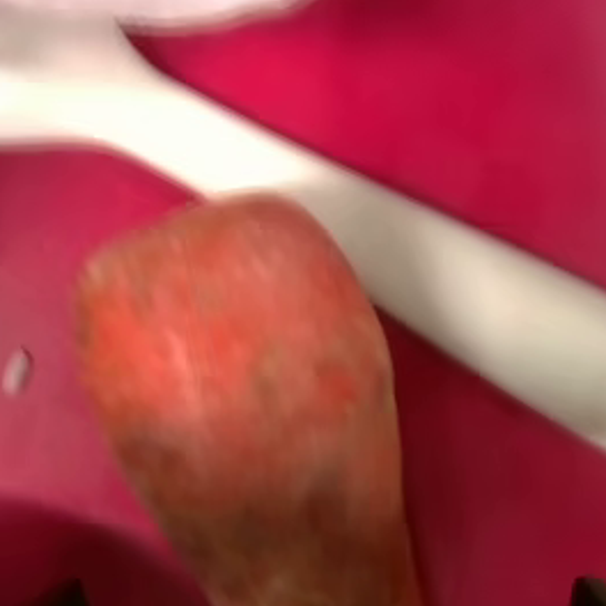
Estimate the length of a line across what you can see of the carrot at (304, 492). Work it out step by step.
Actual size ≈ 3.1 cm
Endpoints: (178, 549), (398, 451)
Apparent size = √((398 − 178)² + (549 − 451)²) = 241 px
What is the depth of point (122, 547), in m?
0.12
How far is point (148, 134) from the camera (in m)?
0.11
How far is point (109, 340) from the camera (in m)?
0.09
